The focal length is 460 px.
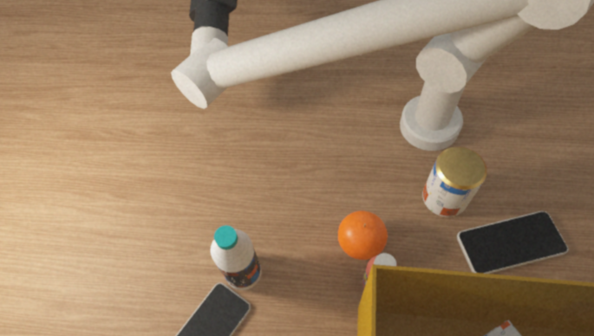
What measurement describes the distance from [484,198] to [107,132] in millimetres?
709

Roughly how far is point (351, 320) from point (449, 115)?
37.6 centimetres

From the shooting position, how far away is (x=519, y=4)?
52.1 cm

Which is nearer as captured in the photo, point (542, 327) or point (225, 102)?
point (542, 327)

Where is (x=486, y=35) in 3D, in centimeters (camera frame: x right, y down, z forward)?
(24.2, -16.9, 59.8)

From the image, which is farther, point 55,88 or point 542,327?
point 55,88

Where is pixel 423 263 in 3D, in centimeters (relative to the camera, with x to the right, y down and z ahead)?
(20.1, 15.3, 73.8)

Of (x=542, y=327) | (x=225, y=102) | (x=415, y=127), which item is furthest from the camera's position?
(x=225, y=102)

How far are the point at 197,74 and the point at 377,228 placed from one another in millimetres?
369

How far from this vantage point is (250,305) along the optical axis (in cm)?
70.9

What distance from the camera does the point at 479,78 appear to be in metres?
0.914

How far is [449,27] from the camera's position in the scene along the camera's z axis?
0.565m

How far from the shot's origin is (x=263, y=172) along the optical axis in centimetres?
83.2

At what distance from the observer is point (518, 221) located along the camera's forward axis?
2.486ft

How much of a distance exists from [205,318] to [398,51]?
2.106ft

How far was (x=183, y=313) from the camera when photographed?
714mm

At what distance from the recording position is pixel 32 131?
0.902m
